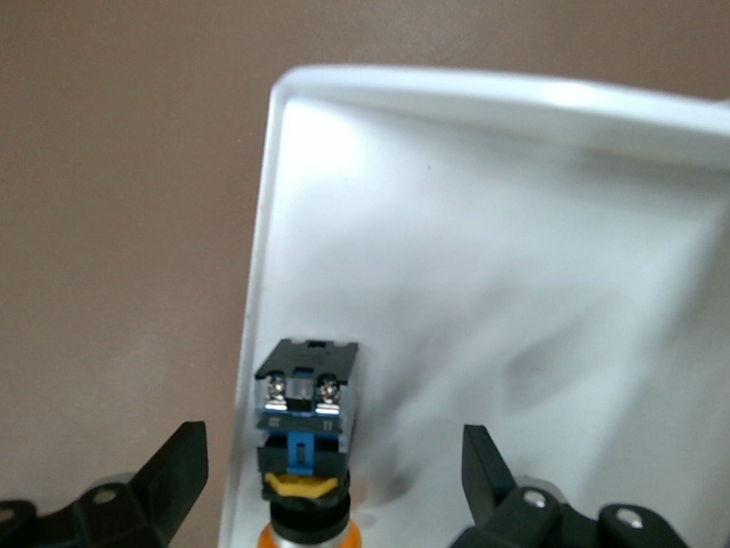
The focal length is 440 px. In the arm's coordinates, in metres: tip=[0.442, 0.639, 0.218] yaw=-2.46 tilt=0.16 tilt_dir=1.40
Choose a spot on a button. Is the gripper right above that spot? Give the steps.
Button: pixel (306, 433)
Where the gripper would land: (341, 427)
Offset right in the picture ≈ -0.014 m
Offset up in the picture ≈ -0.003 m
Picture right, in the arm's axes = (cos(yaw), sin(yaw)) = (cos(-2.46), sin(-2.46)) = (-0.777, -0.630)
Picture up, in the arm's axes = (-sin(yaw), cos(yaw)) = (0.630, -0.777)
Move = offset right × picture right + offset up × picture up = -0.014 × (-0.777, -0.630) + (-0.003) × (0.630, -0.777) = (0.009, 0.011) m
New position = tip + move = (0.442, 0.639) + (0.009, 0.011) = (0.451, 0.650) m
Length of the move = √(0.009² + 0.011²) = 0.014 m
Lined up (within 0.02 m)? 0.014 < 0.02, so yes
